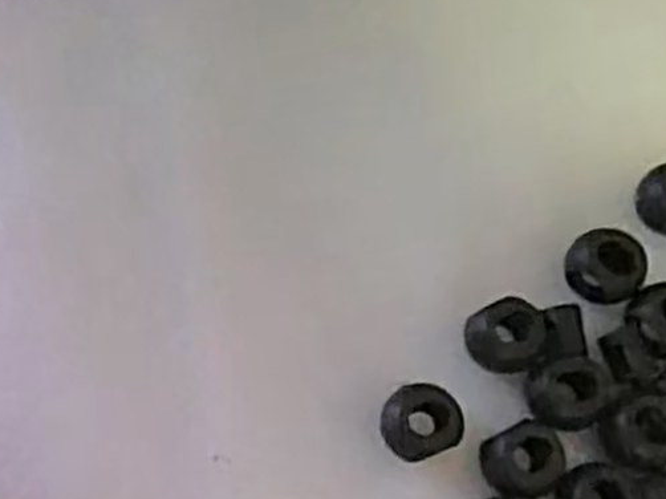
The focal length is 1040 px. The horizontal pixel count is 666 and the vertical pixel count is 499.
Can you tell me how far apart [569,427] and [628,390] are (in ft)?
0.06

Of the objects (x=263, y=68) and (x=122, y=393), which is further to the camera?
(x=263, y=68)

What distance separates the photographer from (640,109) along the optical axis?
277 mm

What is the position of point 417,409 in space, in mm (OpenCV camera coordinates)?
(18, 36, 238)

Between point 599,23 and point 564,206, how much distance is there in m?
0.05

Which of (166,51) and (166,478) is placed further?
(166,51)

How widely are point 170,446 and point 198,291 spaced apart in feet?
0.12

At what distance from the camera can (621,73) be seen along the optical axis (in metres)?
0.28

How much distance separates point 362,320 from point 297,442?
1.31 inches

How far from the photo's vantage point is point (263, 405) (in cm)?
24.1

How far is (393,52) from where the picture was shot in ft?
0.89

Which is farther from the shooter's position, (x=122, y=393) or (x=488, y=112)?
(x=488, y=112)

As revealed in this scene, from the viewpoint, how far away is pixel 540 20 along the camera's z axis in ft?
0.92

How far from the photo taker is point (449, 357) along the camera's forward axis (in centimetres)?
25.1

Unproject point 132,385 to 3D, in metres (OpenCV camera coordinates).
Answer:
(-0.047, 0.032, 0.238)

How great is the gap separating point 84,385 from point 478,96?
119 mm

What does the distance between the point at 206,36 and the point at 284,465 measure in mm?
108

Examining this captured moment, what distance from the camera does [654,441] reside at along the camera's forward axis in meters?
0.24

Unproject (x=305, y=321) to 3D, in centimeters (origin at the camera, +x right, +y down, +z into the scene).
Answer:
(-0.7, 1.7, 25.0)

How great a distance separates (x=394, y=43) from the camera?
0.893 feet

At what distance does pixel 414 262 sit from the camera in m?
0.26
